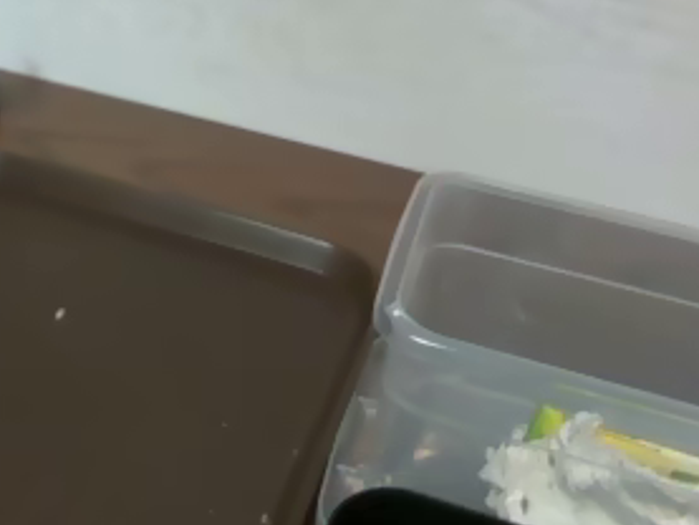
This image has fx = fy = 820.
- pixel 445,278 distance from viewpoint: 40.0 centimeters
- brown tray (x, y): 23,384
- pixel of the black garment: Not in view
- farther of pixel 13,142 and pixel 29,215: Pixel 13,142
